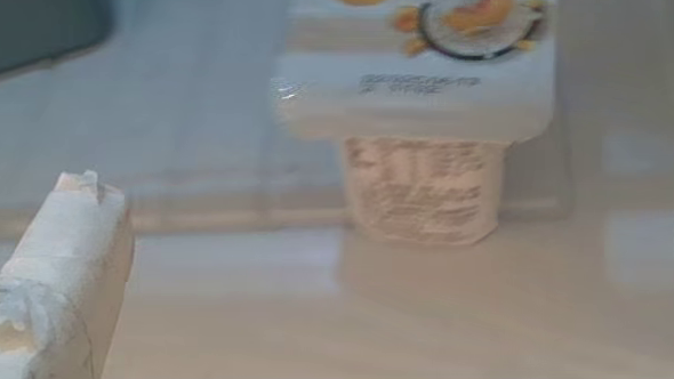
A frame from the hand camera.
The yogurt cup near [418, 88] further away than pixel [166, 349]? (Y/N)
N
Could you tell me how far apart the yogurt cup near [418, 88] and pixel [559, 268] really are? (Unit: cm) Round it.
approximately 7 centimeters
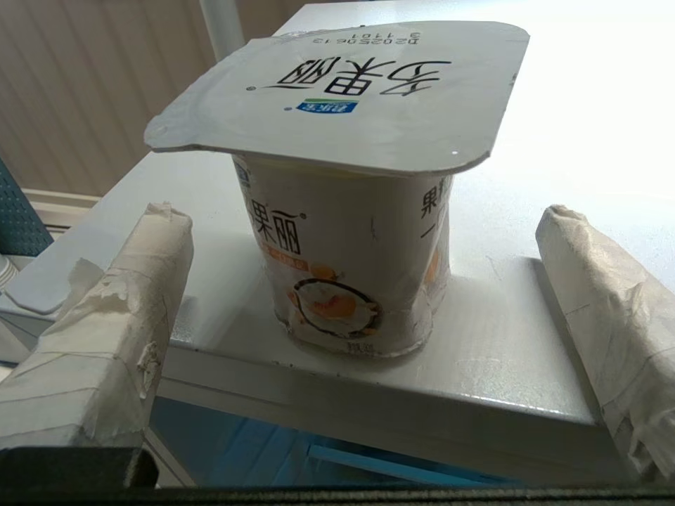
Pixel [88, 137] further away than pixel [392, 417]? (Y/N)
Y
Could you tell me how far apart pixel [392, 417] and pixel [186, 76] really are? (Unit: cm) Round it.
approximately 73 centimeters
